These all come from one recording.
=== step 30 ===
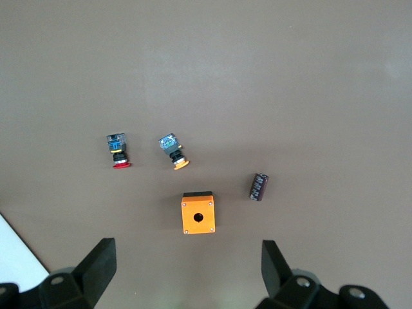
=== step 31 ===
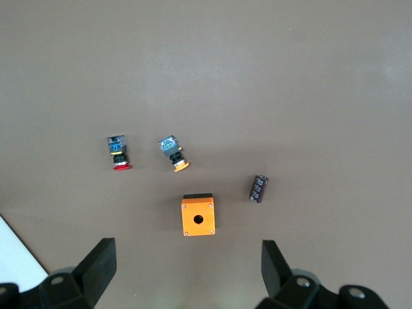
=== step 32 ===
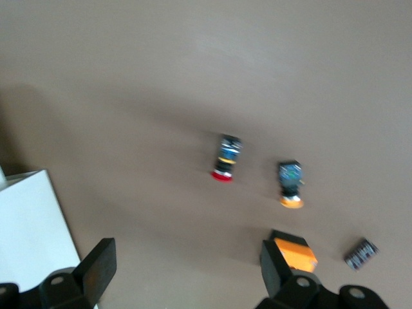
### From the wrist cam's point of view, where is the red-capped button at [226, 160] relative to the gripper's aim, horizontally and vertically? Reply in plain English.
Before approaching the red-capped button at [226, 160], the arm must first move 4.6 cm to the right and 2.1 cm up.

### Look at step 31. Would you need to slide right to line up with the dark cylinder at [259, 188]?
Yes

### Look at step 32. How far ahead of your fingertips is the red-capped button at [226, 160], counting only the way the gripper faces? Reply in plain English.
In the gripper's forward direction, the gap from the tips to the red-capped button at [226, 160] measures 26.0 cm.

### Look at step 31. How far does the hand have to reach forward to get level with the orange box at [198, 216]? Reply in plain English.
For the fingertips to be even with the orange box at [198, 216], the arm must advance 39.6 cm.

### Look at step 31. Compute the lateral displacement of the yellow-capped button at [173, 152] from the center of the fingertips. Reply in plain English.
Taken left-right from the claw, the yellow-capped button at [173, 152] is located 6.3 cm to the left.

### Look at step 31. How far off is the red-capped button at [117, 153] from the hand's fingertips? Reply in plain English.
The Euclidean distance from the gripper fingertips to the red-capped button at [117, 153] is 44.0 cm.

